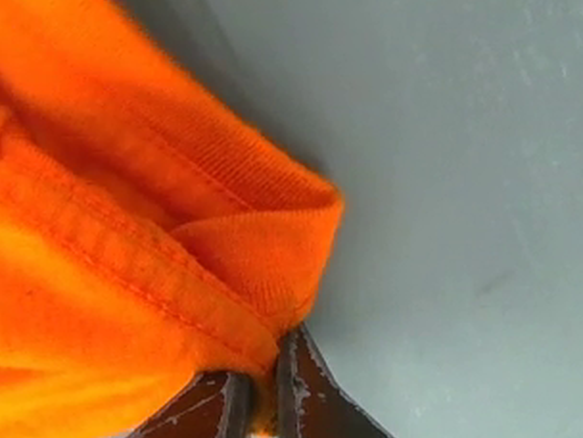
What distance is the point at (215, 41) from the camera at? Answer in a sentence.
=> The point at (215, 41) appears at a camera distance of 12.4 centimetres.
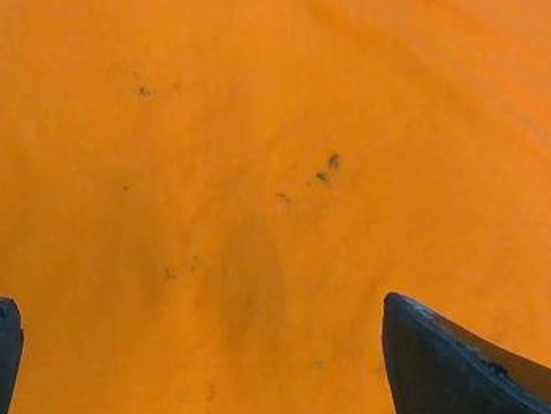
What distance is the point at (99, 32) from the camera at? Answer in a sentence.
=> The point at (99, 32) appears at a camera distance of 26.6 centimetres.
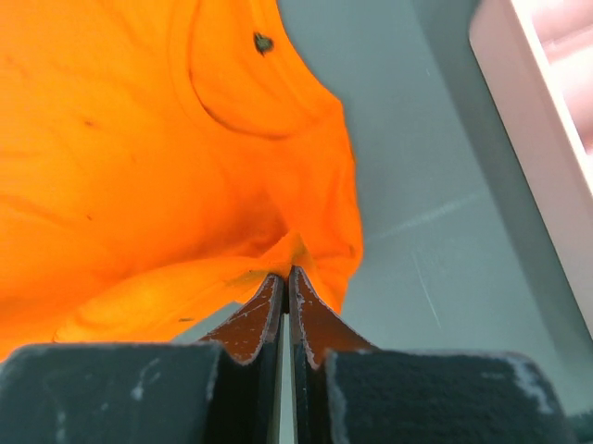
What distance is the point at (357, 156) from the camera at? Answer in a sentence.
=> The point at (357, 156) appears at a camera distance of 27.5 centimetres.
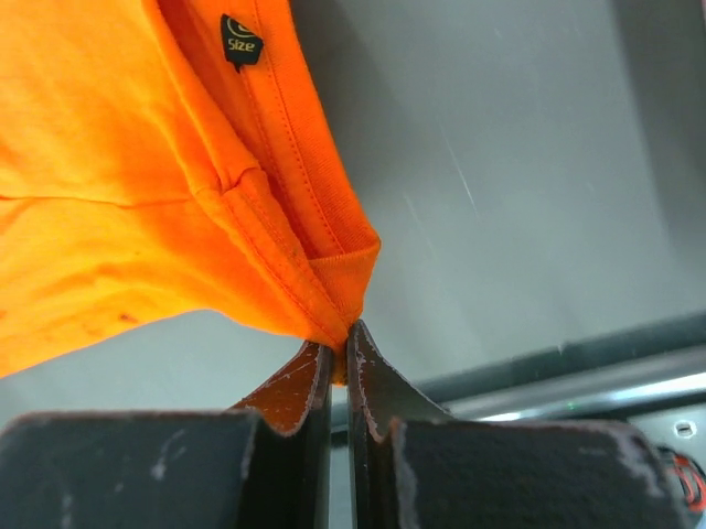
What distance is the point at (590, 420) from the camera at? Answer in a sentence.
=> The point at (590, 420) appears at a camera distance of 24.6 centimetres.
